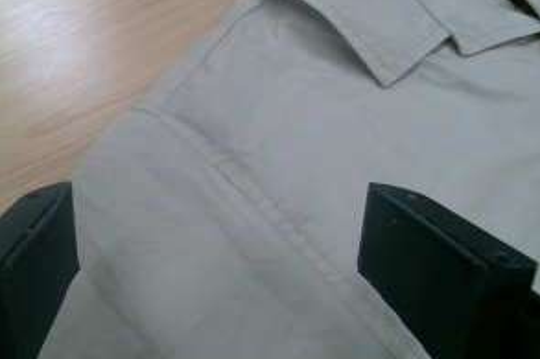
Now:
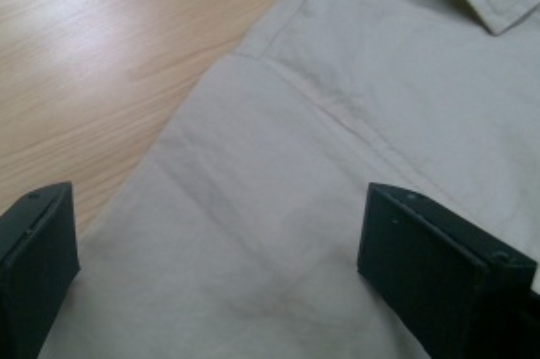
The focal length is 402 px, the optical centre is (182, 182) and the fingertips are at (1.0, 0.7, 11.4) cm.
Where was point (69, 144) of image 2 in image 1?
out of view
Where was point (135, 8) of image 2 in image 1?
[44, 58]
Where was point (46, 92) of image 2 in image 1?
out of view
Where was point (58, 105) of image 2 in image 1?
out of view
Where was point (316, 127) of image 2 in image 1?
[204, 187]
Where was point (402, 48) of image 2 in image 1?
[297, 102]
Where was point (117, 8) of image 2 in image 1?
[25, 59]
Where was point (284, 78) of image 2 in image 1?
[180, 135]
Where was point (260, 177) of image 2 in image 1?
[145, 241]
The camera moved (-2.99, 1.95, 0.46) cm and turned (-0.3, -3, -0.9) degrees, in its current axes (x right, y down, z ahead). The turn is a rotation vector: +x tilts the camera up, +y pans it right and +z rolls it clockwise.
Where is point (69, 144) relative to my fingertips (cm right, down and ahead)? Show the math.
In image 1: out of view, so can't triangulate
Depth by eye ≈ 13.6 cm
Right of the camera = (x − centre x) × depth / focal length = (69 − 182) × 13.6 / 402 = -3.8 cm
Down from the camera = (y − centre y) × depth / focal length = (144 − 182) × 13.6 / 402 = -1.3 cm
Offset = (right, down, depth) − fingertips = (-3.8, -1.3, 13.6) − (1.0, 0.7, 11.4) = (-4.8, -2.0, 2.2) cm
Between the fingers? no
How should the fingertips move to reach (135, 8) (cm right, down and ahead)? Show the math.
In image 1: (44, 58)
Lens distortion: small
Corrected for the turn = (44, 58) rotated by (0.3, 3, 0.9) degrees = (69, 56)
Parallax in x = 69 − 135 = -66 px
Pixels from centre = 69 − 182 = -113 px
Depth = (focal length × move right − pixels from centre × move ahead) / parallax = (402 × (-2.99) − (-113) × 0.46) / (-66) = (-1201.98 − (-51.98)) / (-66) = -1150 / (-66) = 17.4 cm
Right of the camera = (x − centre x) × depth / focal length = (135 − 182) × 17.4 / 402 = -2.0 cm
Down from the camera = (y − centre y) × depth / focal length = (8 − 182) × 17.4 / 402 = -7.5 cm
Offset = (right, down, depth) − fingertips = (-2.0, -7.5, 17.4) − (1.0, 0.7, 11.4) = (-3.0, -8.2, 6.0) cm
Between the fingers? no
